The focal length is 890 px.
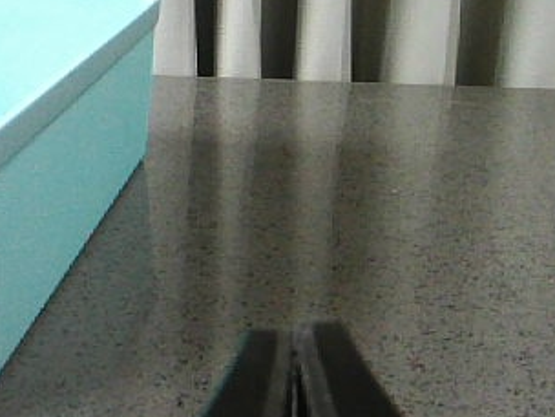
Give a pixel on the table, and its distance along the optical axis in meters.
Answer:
(550,255), 0.463 meters

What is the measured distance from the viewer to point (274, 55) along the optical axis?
0.797 meters

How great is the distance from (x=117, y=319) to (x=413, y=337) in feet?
0.422

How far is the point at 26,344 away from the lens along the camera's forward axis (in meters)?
0.375

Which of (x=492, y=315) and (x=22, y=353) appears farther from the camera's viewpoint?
(x=492, y=315)

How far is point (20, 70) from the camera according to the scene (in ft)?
1.886

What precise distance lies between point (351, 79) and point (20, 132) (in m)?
0.496

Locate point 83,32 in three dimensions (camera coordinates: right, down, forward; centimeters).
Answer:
(-12.1, -11.0, 56.1)

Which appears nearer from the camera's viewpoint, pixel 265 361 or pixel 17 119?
pixel 265 361

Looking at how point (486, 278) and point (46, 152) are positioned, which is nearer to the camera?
point (46, 152)

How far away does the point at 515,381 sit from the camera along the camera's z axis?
36.1cm

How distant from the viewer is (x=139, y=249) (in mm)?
461

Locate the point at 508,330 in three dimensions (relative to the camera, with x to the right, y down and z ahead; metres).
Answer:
(0.102, 0.054, 0.397)

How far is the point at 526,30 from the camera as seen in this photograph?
0.767 m

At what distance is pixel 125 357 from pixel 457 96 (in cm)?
44.6

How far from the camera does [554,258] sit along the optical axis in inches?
18.05

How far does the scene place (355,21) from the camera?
2.554ft

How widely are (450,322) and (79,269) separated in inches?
6.98
